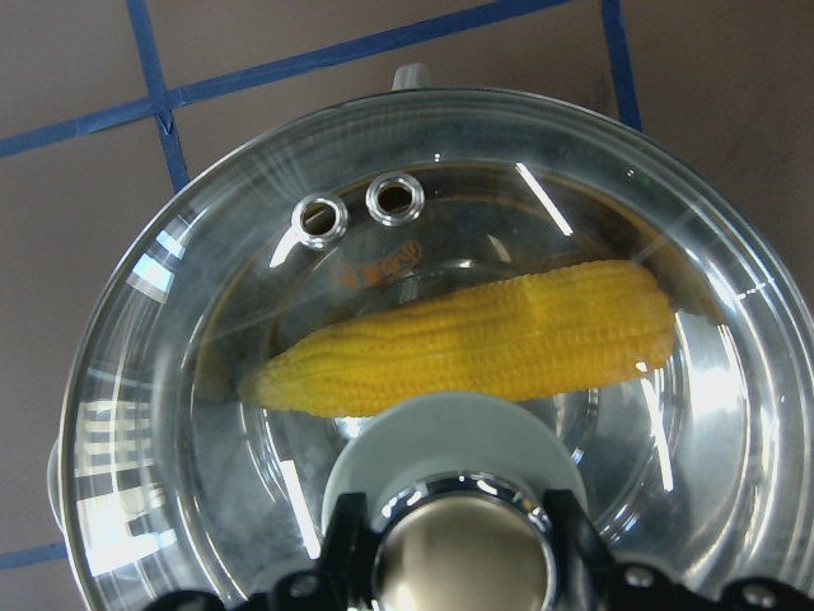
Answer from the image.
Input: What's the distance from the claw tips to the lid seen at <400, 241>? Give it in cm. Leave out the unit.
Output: 13.3
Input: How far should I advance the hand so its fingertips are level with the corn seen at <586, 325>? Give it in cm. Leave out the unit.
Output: 6.7
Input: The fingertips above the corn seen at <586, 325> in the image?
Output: no
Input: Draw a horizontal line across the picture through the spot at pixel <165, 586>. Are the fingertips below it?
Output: no
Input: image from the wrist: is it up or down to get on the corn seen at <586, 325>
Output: up
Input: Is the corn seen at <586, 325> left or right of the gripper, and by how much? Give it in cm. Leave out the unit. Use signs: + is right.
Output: +5.5
